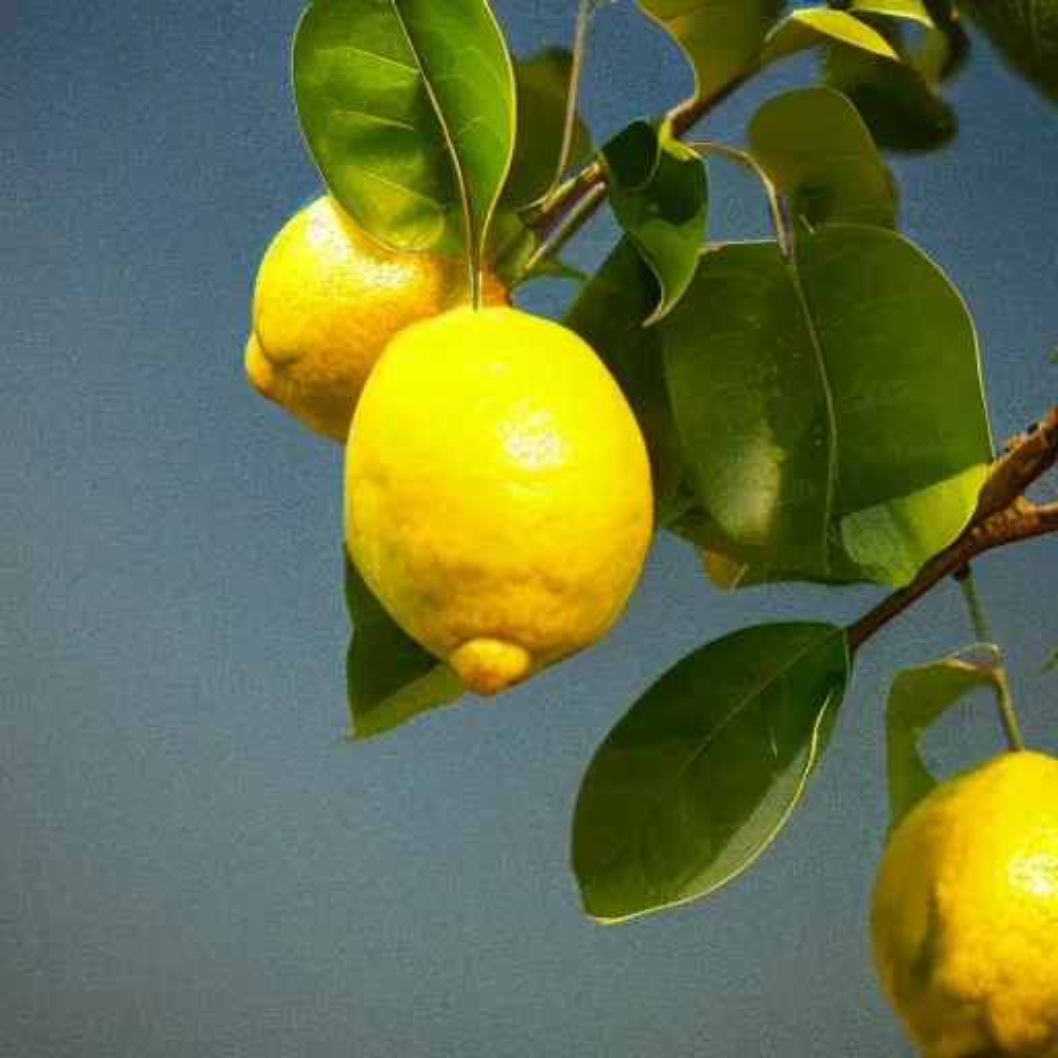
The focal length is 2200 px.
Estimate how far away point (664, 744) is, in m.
0.548
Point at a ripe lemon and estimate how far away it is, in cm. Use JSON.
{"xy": [494, 490], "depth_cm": 43.7}
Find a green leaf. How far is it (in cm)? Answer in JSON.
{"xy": [829, 403], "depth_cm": 49.6}
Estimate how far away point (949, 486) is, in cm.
49.1
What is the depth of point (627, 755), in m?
0.549
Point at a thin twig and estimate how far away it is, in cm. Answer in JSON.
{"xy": [596, 172], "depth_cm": 51.5}
